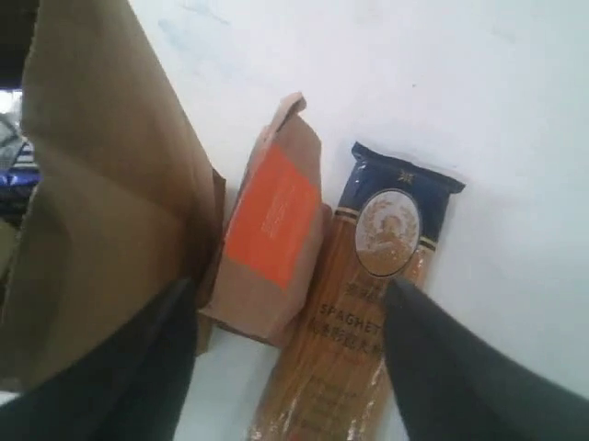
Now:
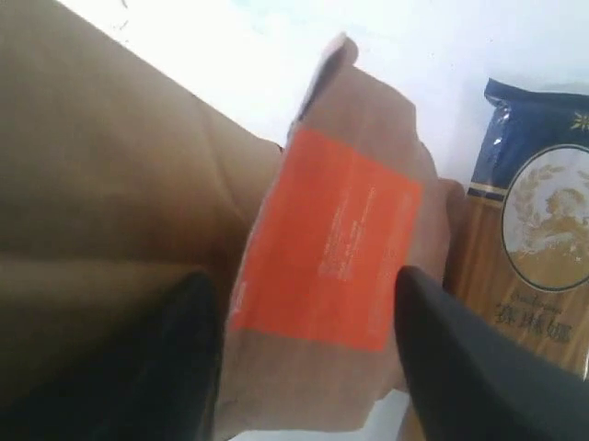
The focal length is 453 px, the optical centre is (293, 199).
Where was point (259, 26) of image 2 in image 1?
[197, 68]
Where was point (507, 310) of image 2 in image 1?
[352, 287]
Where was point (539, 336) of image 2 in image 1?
[369, 304]
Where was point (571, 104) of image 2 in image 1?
[400, 165]
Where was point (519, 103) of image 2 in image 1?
[371, 159]
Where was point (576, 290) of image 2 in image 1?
[392, 277]
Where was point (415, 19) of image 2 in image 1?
[312, 92]
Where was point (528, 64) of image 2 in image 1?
[378, 137]
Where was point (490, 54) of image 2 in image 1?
[356, 126]
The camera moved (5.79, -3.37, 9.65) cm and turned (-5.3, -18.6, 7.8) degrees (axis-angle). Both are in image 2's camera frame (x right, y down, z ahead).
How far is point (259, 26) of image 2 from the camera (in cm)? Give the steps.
Same point in image 1: (197, 68)
Lens distortion: small
With the camera's turn undone = (197, 68) rotated by (5.3, 18.6, -7.8) degrees = (325, 29)
Disparity in x = 325 − 259 = 66 px
Pixels from centre = 325 − 293 = 32 px
Depth = (focal length × move right − pixels from centre × move ahead) ÷ disparity = (453 × 5.79 − 32 × 9.65) ÷ 66 = (2622.87 − 308.8) ÷ 66 = 2314.07 ÷ 66 = 35.1 cm
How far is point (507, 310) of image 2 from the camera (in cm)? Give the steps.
Same point in image 1: (352, 287)
Lens distortion: small
With the camera's turn undone = (352, 287) rotated by (5.3, 18.6, -7.8) degrees = (522, 231)
Disparity in y = 231 − 310 = -79 px
Pixels from centre = 231 − 199 = 32 px
Depth = (focal length × move down − pixels from centre × move ahead) ÷ disparity = (453 × (-3.37) − 32 × 9.65) ÷ (-79) = (-1526.61 − 308.8) ÷ (-79) = -1835.41 ÷ (-79) = 23.2 cm
